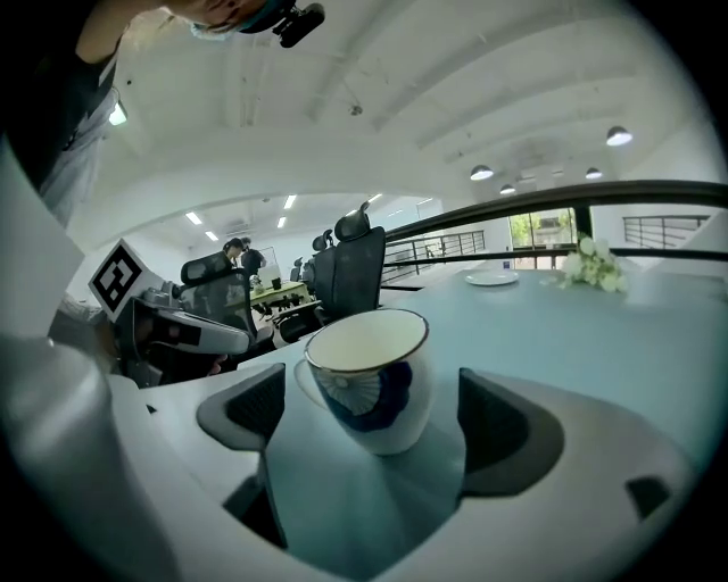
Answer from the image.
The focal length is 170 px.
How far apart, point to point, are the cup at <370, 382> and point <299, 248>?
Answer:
605.7 cm.
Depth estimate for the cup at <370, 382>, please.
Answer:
6.9 cm.
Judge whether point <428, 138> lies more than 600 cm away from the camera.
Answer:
No.
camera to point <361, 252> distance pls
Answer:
86.9 cm.
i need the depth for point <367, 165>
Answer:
317.0 cm.
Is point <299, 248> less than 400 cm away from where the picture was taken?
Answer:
No.
